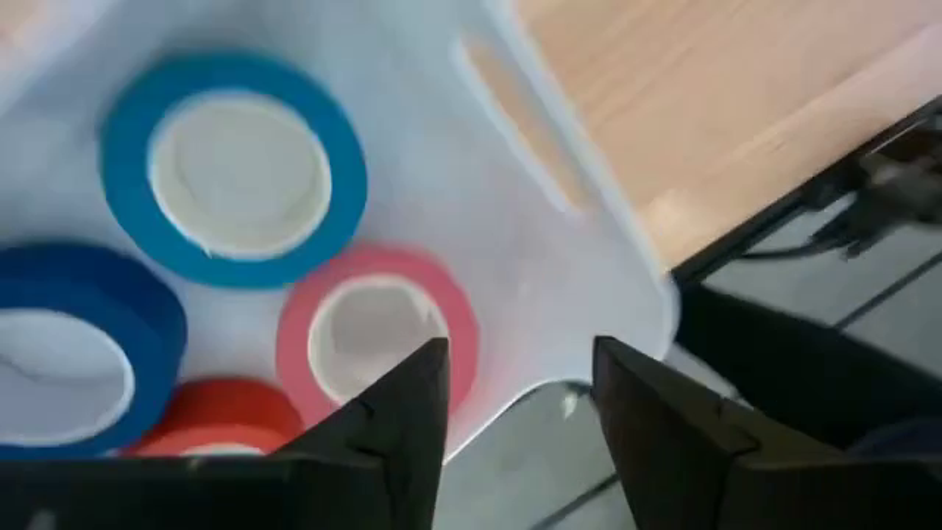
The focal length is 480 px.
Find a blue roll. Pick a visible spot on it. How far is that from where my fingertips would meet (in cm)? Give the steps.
Where the fingertips would meet: at (518, 353), depth ~ 11.0 cm
Blue roll: at (187, 75), depth ~ 11.7 cm
Ahead = object depth - fingertip depth = 11.7 - 11.0 = 0.7 cm
Right of the fingertips ~ -8.1 cm
Down from the fingertips ~ -6.7 cm
Total distance = sqrt(ahead**2 + right**2 + down**2) = sqrt(0.7**2 + (-8.1)**2 + (-6.7)**2) = 10.5 cm
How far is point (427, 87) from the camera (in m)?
0.155
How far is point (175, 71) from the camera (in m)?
0.117
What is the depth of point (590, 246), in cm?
21.1
